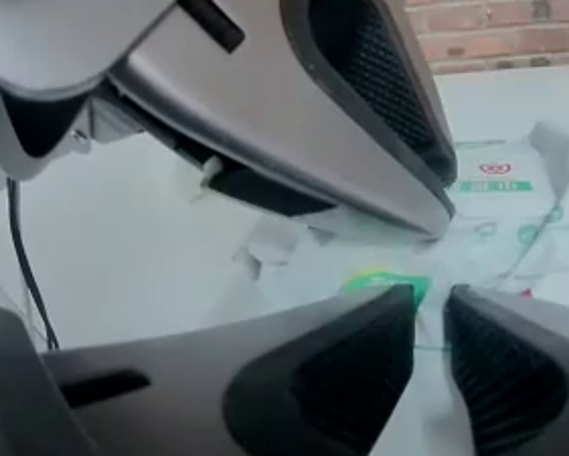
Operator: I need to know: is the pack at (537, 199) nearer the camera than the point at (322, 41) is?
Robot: yes
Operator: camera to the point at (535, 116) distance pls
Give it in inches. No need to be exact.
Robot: 9 inches
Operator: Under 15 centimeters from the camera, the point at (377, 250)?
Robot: yes
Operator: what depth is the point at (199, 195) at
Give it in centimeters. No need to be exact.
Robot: 29 centimeters
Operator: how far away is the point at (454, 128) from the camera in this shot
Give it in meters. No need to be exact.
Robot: 0.26 meters
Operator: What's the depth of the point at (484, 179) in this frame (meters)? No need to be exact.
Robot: 0.10 meters
